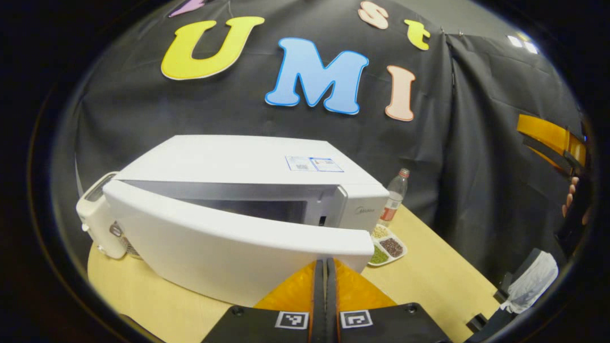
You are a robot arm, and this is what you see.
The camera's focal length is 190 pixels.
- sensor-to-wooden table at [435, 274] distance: 34.6 cm
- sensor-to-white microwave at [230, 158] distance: 28.5 cm
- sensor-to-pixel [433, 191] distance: 83.1 cm
